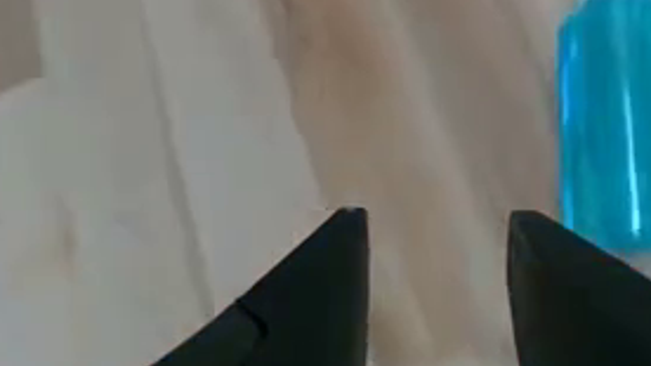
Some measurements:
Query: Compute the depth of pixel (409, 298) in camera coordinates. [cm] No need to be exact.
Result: about 23 cm
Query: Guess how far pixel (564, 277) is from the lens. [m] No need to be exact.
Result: about 0.08 m
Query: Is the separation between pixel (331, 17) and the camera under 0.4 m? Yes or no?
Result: yes
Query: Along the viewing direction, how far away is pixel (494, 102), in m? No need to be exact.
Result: about 0.23 m
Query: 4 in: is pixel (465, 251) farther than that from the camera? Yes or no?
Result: yes
